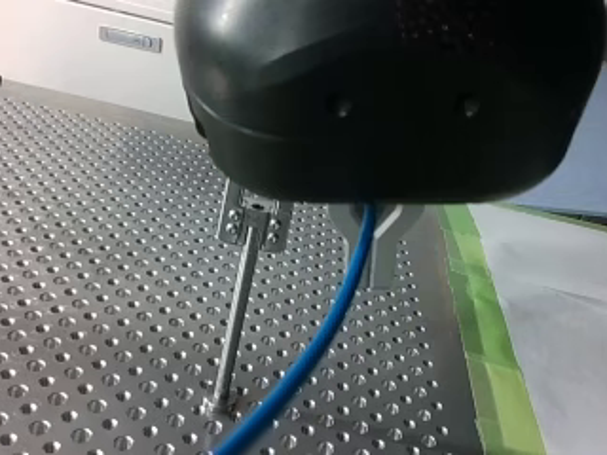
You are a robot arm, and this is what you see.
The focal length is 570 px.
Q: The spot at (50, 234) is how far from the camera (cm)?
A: 43.4
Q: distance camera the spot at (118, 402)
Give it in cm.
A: 30.4
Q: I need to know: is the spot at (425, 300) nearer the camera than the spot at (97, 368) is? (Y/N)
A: N
